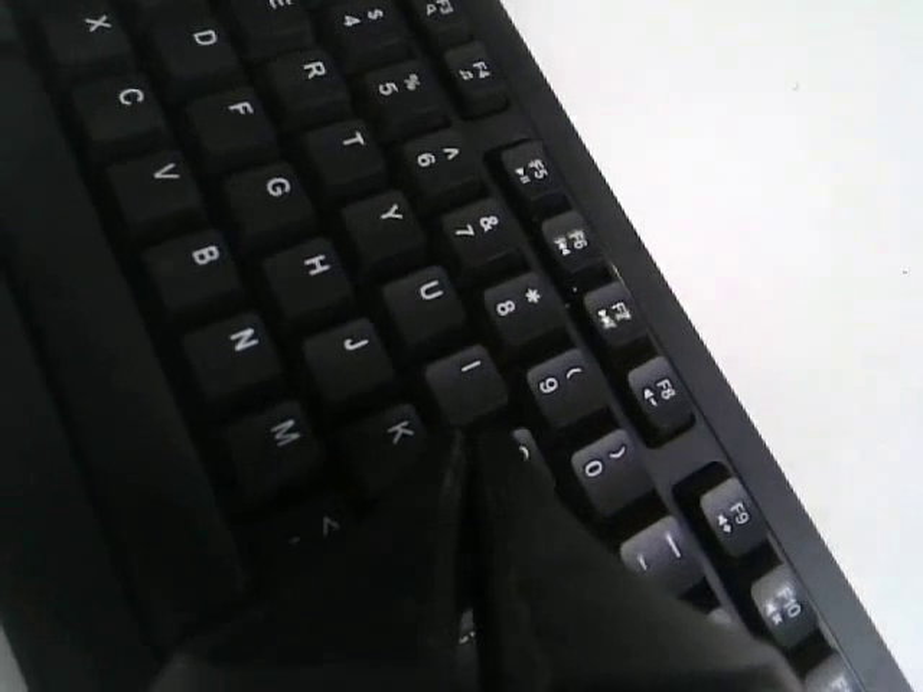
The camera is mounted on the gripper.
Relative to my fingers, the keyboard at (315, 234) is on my left.
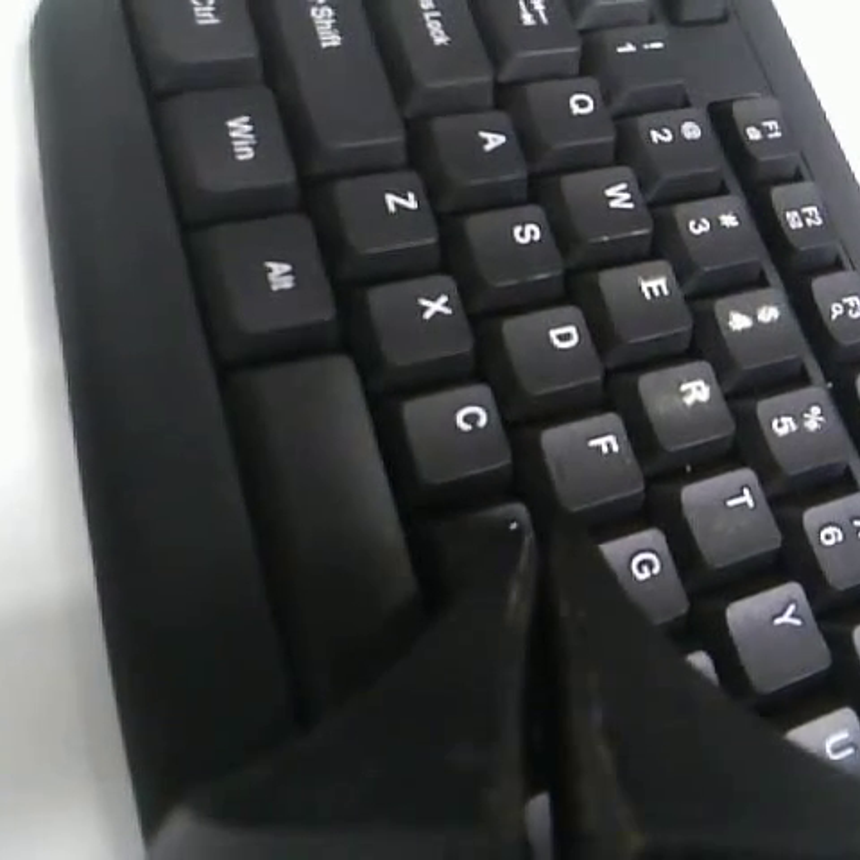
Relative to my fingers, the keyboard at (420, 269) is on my left.
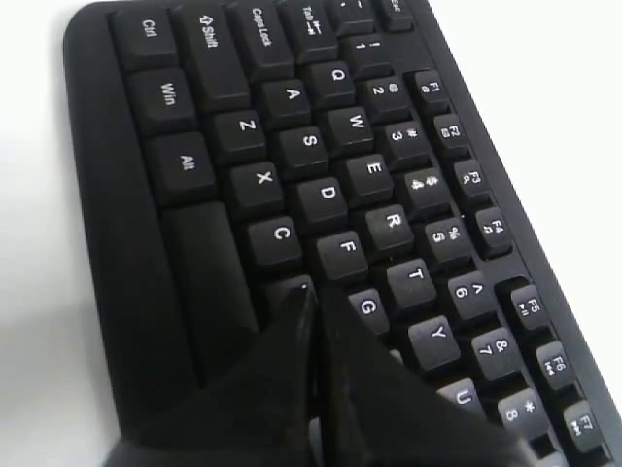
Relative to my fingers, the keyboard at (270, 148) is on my left.
